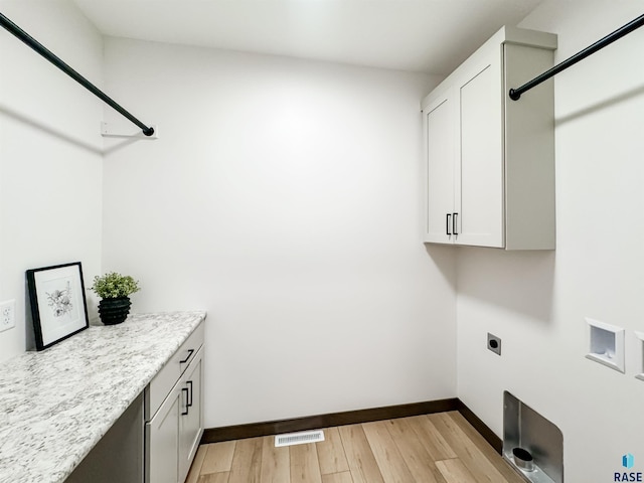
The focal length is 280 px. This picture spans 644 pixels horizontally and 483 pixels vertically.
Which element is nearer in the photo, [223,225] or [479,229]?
[479,229]

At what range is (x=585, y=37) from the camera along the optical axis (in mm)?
1282

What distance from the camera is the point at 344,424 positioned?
79.0 inches

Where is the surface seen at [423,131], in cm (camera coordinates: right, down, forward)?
(76, -83, 210)

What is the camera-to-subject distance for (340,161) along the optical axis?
2.02 meters

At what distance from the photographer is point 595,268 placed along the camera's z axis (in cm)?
125

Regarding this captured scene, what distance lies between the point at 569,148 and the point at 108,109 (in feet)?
8.54

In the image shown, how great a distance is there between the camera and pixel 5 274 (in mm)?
1139

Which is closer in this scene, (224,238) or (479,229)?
(479,229)

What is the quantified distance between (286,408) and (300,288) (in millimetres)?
836

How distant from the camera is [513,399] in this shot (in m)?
1.74

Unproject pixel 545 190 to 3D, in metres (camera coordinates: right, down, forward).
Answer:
(1.13, -0.26, 1.41)

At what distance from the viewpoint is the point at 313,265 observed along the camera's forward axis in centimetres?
198

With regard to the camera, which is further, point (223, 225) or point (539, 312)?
point (223, 225)

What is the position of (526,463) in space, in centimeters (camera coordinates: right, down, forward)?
(118, 128, 162)

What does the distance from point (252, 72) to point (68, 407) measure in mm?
1981

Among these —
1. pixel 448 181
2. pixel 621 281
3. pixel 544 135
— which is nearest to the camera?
pixel 621 281

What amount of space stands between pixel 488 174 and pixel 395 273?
0.92m

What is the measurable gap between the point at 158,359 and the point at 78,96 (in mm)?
1515

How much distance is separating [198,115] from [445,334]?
2384 mm

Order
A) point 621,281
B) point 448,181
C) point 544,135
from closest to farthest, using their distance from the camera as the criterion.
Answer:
1. point 621,281
2. point 544,135
3. point 448,181

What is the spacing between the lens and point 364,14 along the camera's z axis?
1575mm

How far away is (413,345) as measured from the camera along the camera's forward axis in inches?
84.0
